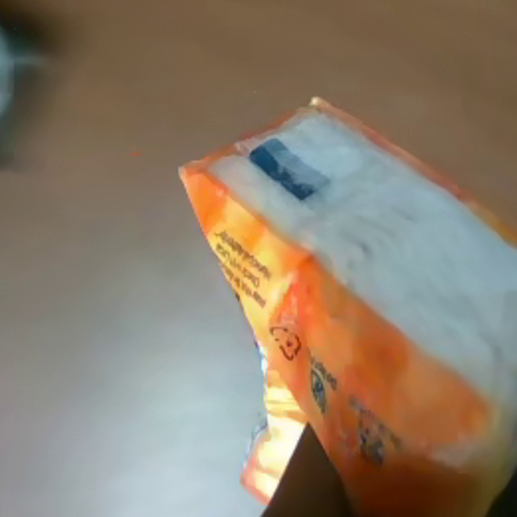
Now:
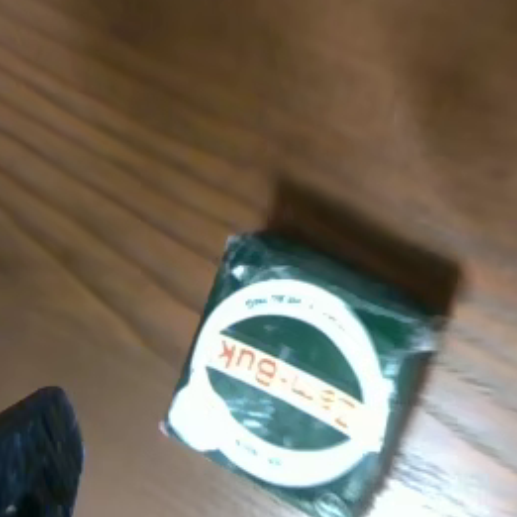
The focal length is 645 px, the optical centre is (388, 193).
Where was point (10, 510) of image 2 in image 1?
on the gripper
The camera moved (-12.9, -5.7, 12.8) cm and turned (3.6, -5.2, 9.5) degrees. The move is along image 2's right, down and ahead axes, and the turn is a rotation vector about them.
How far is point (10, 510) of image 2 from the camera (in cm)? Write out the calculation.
Match in image 1: it moves with the camera, so can't triangulate
Estimated depth ≈ 7.4 cm
